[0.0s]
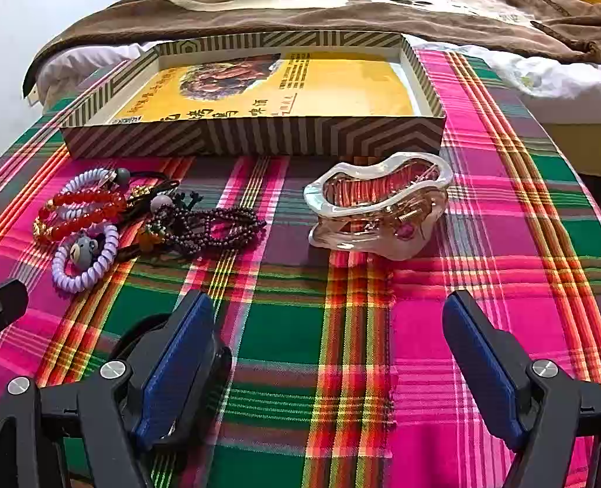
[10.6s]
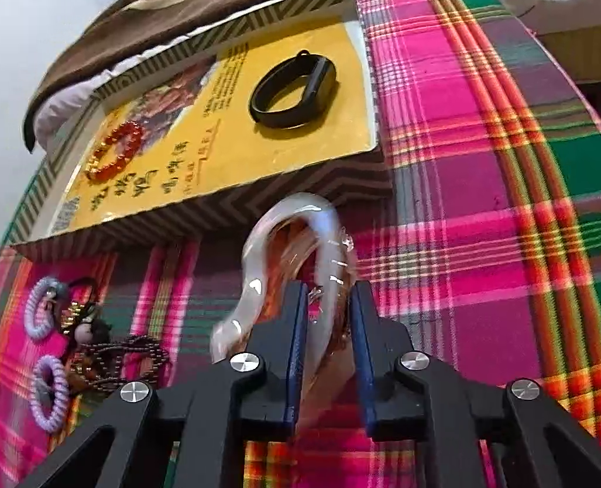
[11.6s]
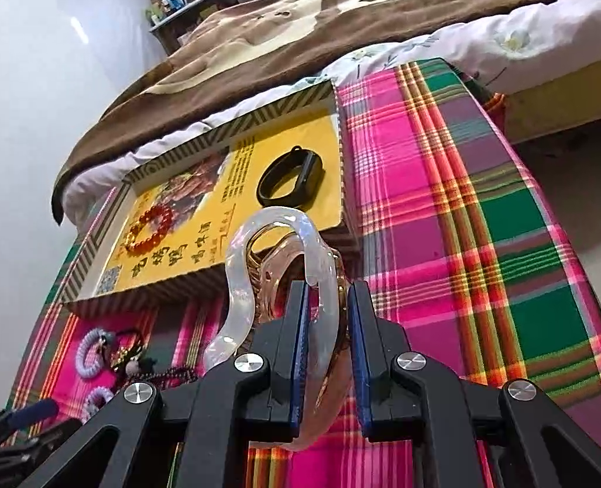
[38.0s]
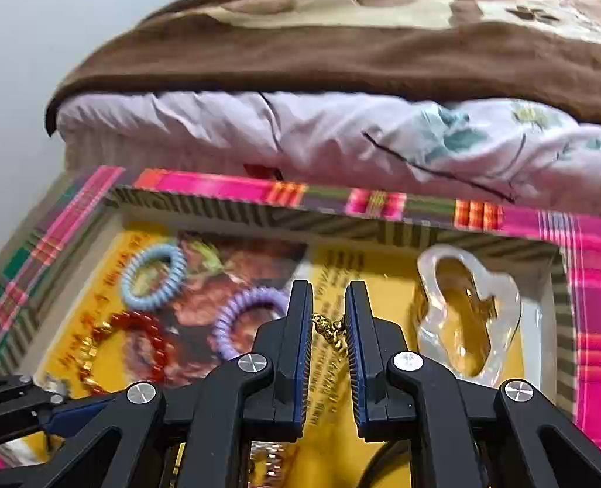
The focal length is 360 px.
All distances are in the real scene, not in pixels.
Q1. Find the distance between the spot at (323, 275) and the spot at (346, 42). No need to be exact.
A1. 49 centimeters.

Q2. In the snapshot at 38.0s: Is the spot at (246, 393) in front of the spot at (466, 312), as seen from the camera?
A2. Yes.

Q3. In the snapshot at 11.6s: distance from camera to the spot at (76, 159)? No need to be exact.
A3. 82 centimeters.

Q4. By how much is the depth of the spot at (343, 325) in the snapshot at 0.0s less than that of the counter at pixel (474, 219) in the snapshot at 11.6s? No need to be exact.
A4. 5 centimeters.

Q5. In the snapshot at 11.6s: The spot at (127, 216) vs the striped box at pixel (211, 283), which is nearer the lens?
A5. The striped box at pixel (211, 283).

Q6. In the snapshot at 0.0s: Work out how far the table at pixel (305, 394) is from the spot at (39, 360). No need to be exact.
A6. 15 centimeters.

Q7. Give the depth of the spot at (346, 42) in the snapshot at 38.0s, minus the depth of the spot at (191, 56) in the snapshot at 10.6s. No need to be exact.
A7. 21 centimeters.

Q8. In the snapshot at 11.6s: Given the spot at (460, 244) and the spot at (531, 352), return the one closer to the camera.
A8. The spot at (531, 352).

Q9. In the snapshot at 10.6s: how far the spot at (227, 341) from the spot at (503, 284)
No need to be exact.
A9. 11 centimeters.

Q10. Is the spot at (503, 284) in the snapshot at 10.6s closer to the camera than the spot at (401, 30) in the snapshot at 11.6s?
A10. Yes.

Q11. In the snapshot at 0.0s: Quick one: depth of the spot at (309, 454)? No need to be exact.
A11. 13 centimeters.

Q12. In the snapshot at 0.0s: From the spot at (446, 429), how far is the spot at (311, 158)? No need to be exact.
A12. 20 centimeters.

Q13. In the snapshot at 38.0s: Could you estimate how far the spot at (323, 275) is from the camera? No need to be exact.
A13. 22 centimeters.

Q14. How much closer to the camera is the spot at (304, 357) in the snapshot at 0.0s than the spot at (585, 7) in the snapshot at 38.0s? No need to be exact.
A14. 46 centimeters.

